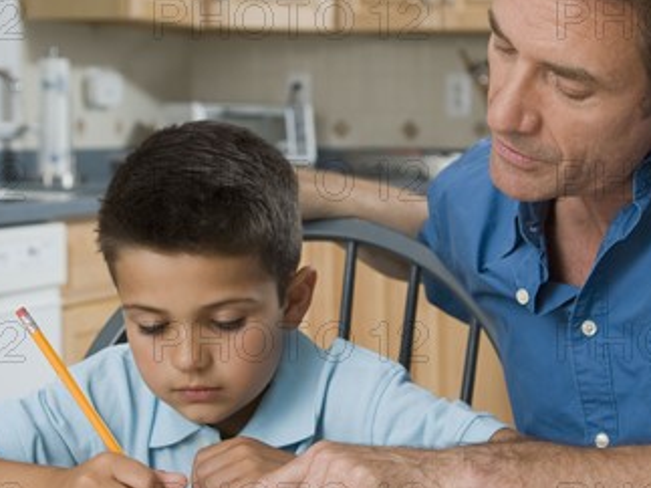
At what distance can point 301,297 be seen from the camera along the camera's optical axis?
1497 mm

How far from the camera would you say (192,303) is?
135 cm

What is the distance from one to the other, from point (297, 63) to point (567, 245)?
379cm

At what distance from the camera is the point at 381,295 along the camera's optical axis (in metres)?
4.20

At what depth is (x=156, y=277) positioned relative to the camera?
4.45ft

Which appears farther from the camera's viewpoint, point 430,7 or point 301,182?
point 430,7

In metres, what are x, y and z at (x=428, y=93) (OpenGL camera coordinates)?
(0.33, 0.48, -5.19)

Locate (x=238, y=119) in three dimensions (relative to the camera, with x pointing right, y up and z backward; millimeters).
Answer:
(-271, 388, -5046)

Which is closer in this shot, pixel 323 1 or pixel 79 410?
pixel 79 410

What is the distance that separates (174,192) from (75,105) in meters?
3.38

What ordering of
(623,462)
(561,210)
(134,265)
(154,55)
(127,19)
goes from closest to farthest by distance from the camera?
(623,462)
(134,265)
(561,210)
(127,19)
(154,55)

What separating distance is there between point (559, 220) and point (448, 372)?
252 cm

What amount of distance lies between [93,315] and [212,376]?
238 centimetres

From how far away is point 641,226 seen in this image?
4.95 feet

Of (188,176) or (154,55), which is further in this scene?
(154,55)

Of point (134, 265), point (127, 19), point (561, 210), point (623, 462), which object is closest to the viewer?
point (623, 462)

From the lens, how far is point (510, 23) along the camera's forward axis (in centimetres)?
139

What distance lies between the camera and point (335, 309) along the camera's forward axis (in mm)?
4221

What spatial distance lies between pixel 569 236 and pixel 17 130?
2.96m

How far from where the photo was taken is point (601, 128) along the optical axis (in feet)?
4.71

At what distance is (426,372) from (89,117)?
4.36 ft

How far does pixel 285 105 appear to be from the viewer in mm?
5311

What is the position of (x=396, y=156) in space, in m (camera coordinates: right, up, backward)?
(0.22, 0.27, -5.04)
